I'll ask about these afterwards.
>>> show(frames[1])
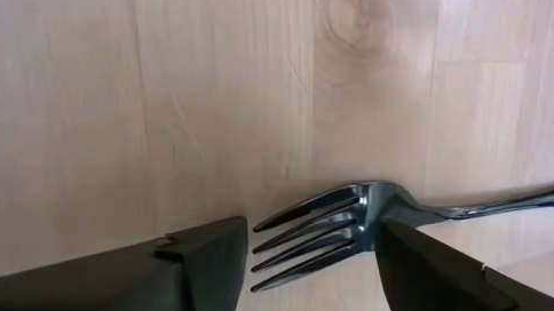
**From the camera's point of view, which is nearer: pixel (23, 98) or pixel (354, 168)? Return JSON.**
{"answer": "pixel (23, 98)"}

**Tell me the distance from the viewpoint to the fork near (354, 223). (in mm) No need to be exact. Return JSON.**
{"answer_mm": 129}

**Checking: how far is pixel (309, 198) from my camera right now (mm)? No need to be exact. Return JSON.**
{"answer_mm": 121}

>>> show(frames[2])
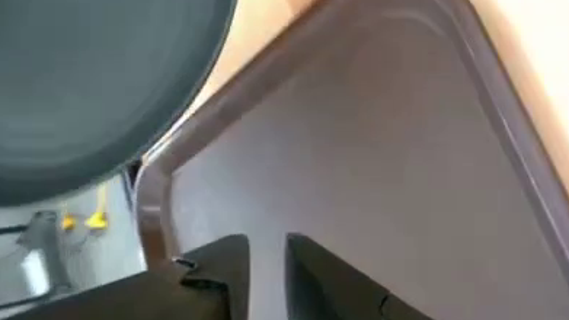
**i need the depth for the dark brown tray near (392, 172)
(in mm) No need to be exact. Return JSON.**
{"answer_mm": 276}

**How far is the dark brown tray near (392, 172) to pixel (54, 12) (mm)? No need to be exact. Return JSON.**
{"answer_mm": 218}

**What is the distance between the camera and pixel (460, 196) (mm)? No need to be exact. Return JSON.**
{"answer_mm": 250}

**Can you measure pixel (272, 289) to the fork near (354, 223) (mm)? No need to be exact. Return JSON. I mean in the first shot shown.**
{"answer_mm": 36}

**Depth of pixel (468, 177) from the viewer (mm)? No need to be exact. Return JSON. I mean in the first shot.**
{"answer_mm": 152}

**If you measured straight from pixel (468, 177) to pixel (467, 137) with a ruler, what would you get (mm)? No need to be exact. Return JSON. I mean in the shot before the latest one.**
{"answer_mm": 17}

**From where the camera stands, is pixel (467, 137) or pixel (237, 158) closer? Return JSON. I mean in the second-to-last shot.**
{"answer": "pixel (237, 158)"}

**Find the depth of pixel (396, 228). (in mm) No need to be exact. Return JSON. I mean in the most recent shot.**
{"answer_mm": 276}

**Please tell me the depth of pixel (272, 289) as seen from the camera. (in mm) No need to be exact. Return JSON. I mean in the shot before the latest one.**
{"answer_mm": 121}

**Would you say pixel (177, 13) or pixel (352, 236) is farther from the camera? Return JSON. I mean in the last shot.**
{"answer": "pixel (352, 236)"}

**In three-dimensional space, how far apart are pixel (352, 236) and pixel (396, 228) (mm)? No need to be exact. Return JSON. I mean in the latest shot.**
{"answer_mm": 30}

